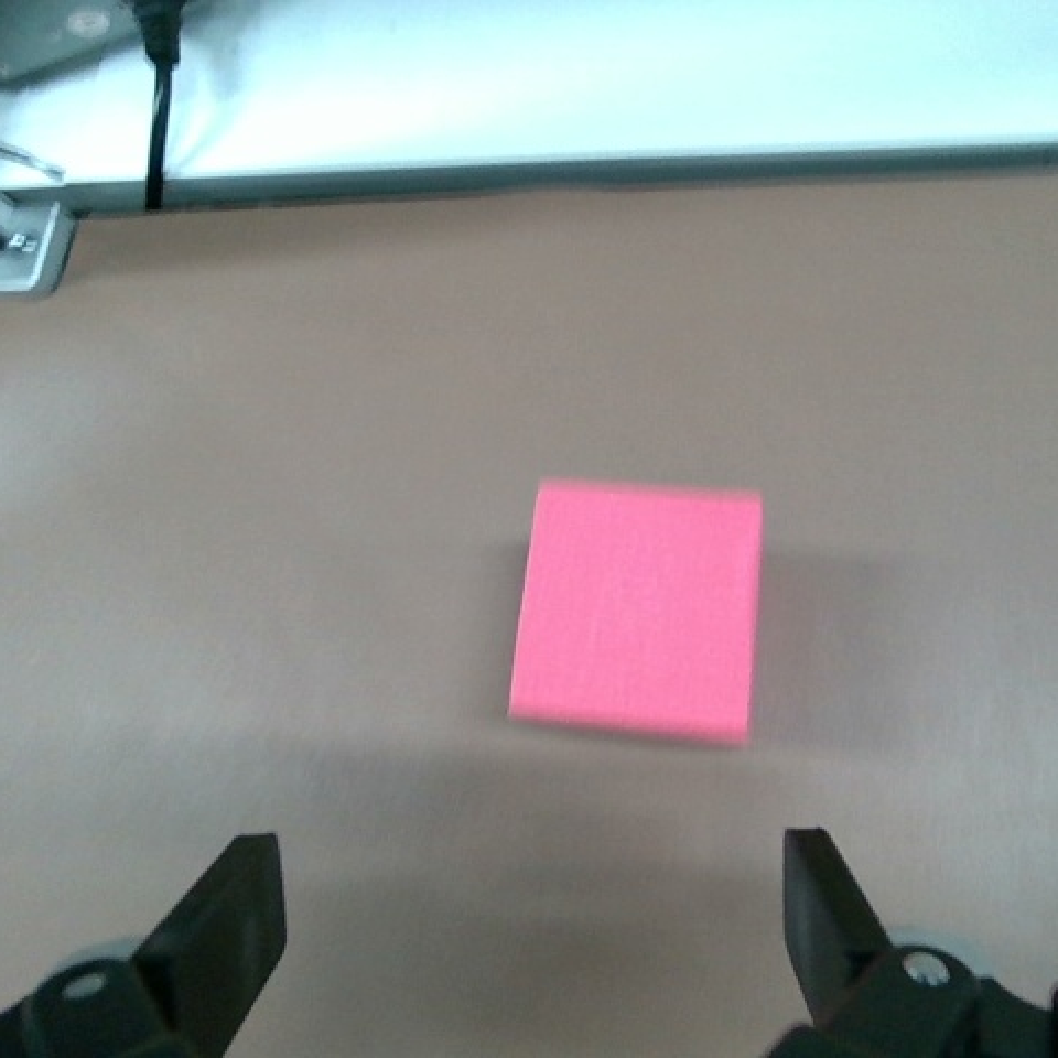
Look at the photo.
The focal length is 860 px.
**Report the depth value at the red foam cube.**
Somewhere near 21.4 centimeters.

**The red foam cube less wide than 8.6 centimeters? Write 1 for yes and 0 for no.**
1

